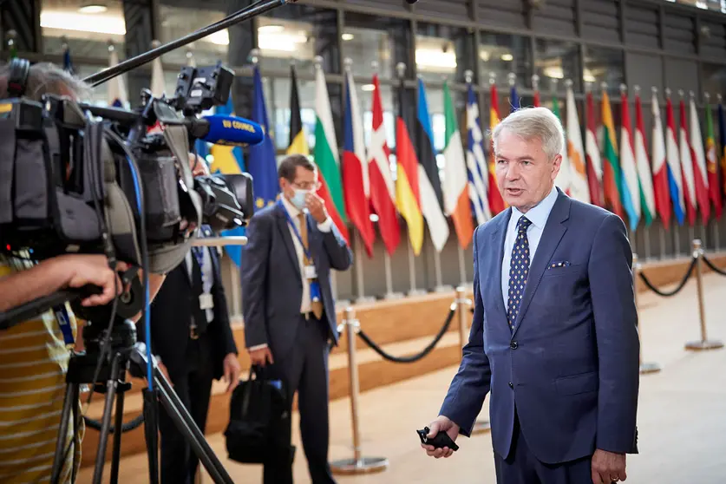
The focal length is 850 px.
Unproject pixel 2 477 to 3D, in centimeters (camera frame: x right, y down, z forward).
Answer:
(-76, 50, 180)

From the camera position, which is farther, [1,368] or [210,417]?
[210,417]

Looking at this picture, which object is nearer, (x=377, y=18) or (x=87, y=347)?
(x=87, y=347)

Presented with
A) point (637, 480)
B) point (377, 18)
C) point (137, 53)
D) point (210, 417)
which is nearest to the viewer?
point (637, 480)

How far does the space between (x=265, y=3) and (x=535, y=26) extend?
9599mm

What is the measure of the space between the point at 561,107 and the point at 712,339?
467 cm

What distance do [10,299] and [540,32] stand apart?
34.1 feet

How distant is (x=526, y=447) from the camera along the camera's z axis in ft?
6.85

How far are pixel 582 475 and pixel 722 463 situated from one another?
8.08ft

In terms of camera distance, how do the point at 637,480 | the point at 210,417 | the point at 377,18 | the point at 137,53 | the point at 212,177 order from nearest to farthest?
the point at 212,177 < the point at 637,480 < the point at 210,417 < the point at 137,53 < the point at 377,18

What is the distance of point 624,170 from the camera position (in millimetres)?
10477

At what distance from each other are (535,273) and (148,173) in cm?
96

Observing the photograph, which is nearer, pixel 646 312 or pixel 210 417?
pixel 210 417

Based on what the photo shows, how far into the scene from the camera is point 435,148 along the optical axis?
973 centimetres

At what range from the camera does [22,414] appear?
1.83 meters

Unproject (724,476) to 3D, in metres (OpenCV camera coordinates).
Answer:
(1.65, 1.07, 3.88)

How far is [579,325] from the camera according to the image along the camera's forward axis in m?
2.03

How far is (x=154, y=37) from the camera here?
7406 mm

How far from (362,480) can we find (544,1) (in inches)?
326

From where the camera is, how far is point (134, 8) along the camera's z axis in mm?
7367

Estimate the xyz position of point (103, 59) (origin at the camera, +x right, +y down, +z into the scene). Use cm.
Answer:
(-218, -154, 718)

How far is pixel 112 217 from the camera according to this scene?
1.57 m

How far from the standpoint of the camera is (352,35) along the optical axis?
907 centimetres
